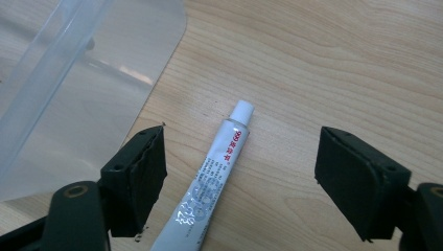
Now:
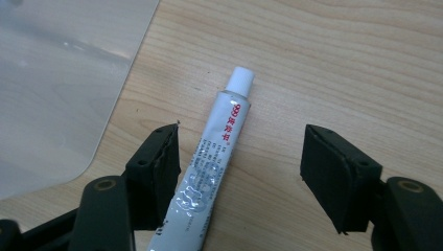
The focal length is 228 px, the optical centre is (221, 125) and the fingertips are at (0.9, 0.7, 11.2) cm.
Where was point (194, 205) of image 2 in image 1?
[195, 214]
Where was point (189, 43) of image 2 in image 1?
[202, 76]
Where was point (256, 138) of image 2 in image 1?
[252, 161]
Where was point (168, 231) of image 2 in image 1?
[169, 237]
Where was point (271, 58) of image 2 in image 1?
[269, 94]
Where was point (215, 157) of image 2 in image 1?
[217, 174]
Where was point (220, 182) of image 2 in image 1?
[219, 196]
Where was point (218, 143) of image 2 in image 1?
[220, 162]
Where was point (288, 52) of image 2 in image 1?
[284, 91]
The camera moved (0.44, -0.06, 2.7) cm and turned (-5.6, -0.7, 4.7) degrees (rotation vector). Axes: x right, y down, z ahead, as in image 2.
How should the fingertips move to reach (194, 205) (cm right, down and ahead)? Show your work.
In image 1: (195, 214)
Lens distortion: small
With the camera's turn undone = (195, 214) rotated by (5.6, 0.7, -4.7) degrees = (205, 191)
Disparity in y = 191 - 205 = -14 px
Pixels from centre = 191 - 125 = 66 px
Depth = (focal length * move down - pixels from centre * move ahead) / disparity = (228 * (-0.06) - 66 * 2.7) / (-14) = (-13.68 - 178.2) / (-14) = -191.88 / (-14) = 13.7 cm
Right of the camera = (x - centre x) * depth / focal length = (194 - 221) * 13.7 / 228 = -1.6 cm
Down from the camera = (y - centre y) * depth / focal length = (205 - 125) * 13.7 / 228 = 4.8 cm
From the fingertips = (right, down, depth) - fingertips = (-1.6, 4.8, 13.7) - (0.9, 0.7, 11.2) = (-2.5, 4.1, 2.5) cm
Is that point where the fingertips would close? no
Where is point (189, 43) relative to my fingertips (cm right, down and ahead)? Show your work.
In image 1: (202, 76)
Lens distortion: small
With the camera's turn undone = (202, 76) rotated by (5.6, 0.7, -4.7) degrees = (199, 54)
Disparity in y = 54 - 43 = 11 px
Pixels from centre = 54 - 125 = -71 px
Depth = (focal length * move down - pixels from centre * move ahead) / disparity = (228 * (-0.06) - (-71) * 2.7) / 11 = (-13.68 - (-191.7)) / 11 = 178.02 / 11 = 16.2 cm
Right of the camera = (x - centre x) * depth / focal length = (189 - 221) * 16.2 / 228 = -2.3 cm
Down from the camera = (y - centre y) * depth / focal length = (43 - 125) * 16.2 / 228 = -5.8 cm
From the fingertips = (right, down, depth) - fingertips = (-2.3, -5.8, 16.2) - (0.9, 0.7, 11.2) = (-3.2, -6.5, 5.0) cm
Is that point where the fingertips would close? no
